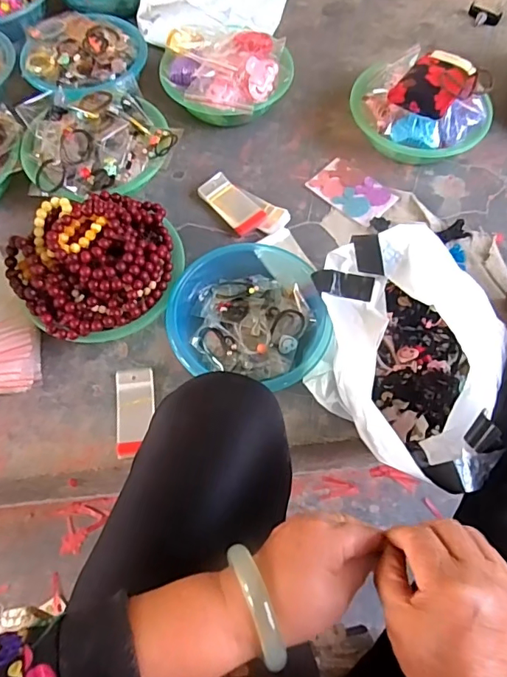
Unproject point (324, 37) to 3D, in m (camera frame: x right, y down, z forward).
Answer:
(0.156, -0.660, 1.080)

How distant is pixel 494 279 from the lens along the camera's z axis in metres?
0.789

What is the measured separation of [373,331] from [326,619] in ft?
1.218

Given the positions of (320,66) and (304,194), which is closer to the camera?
(304,194)

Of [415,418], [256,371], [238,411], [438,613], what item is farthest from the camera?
[256,371]

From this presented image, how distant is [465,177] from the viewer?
0.900 meters

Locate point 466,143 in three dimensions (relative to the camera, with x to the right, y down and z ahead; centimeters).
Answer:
(36.9, -33.8, 85.6)

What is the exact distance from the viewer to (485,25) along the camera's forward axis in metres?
1.103

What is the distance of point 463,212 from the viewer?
0.866 metres

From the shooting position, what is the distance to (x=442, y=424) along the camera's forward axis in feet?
2.079

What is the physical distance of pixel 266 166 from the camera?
2.930 ft

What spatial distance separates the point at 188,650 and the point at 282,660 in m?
0.058

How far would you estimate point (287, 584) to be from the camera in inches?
11.95

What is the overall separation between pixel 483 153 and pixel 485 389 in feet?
1.841

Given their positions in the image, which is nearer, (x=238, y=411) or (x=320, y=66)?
(x=238, y=411)

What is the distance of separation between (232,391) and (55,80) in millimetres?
760

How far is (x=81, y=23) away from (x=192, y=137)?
0.977 feet

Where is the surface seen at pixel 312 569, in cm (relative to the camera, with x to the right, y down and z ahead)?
(3.7, 14.4, 30.7)

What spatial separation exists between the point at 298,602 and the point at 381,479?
22.73 inches

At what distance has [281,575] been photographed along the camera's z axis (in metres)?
0.305

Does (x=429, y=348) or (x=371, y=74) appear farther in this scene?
(x=371, y=74)

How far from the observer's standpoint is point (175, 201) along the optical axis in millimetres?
859

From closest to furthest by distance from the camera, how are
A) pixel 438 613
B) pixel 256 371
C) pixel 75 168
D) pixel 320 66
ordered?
1. pixel 438 613
2. pixel 256 371
3. pixel 75 168
4. pixel 320 66
